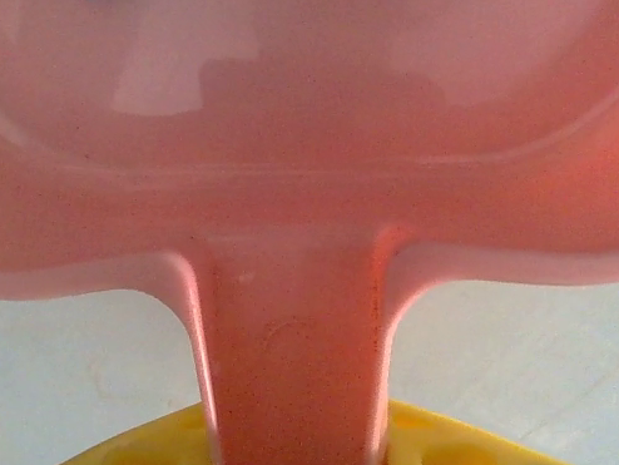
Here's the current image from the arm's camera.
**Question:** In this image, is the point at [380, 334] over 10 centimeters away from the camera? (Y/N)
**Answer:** N

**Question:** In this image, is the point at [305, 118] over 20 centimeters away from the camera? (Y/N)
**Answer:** N

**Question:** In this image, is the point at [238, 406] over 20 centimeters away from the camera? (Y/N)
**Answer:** N

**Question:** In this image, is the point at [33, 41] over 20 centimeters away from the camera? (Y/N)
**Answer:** N

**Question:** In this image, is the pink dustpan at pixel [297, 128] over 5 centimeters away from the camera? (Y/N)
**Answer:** Y

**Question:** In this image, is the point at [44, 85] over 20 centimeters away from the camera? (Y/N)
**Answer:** N

